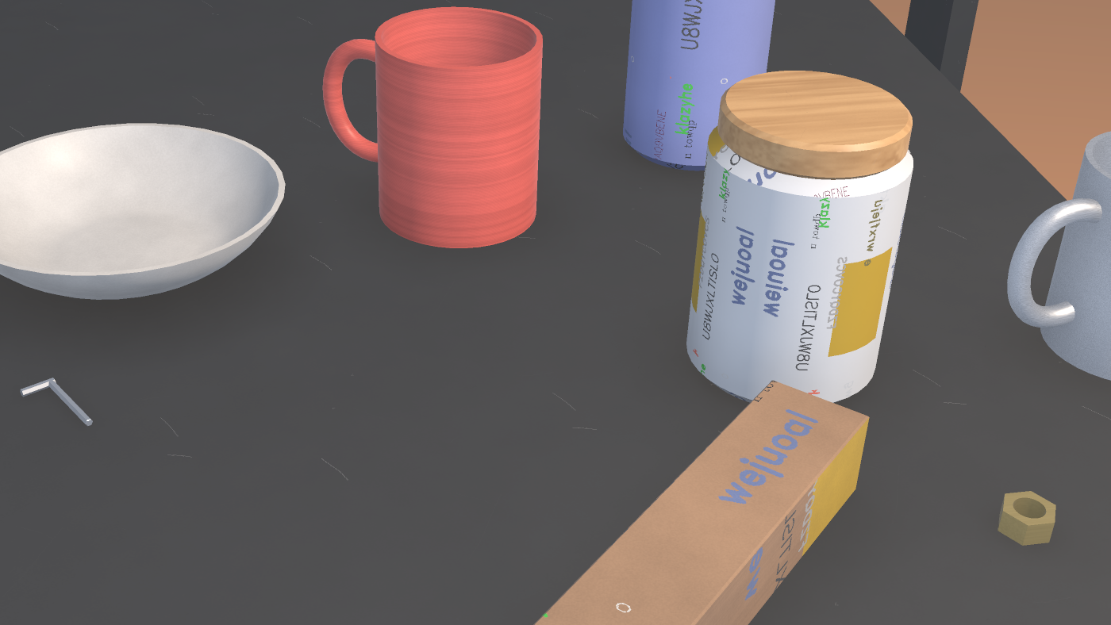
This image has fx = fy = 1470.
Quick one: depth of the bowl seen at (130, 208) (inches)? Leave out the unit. 29.5
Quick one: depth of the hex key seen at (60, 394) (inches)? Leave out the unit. 24.1
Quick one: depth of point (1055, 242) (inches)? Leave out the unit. 30.3
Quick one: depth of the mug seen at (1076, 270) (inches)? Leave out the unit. 25.8
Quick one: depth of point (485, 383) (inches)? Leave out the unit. 25.1
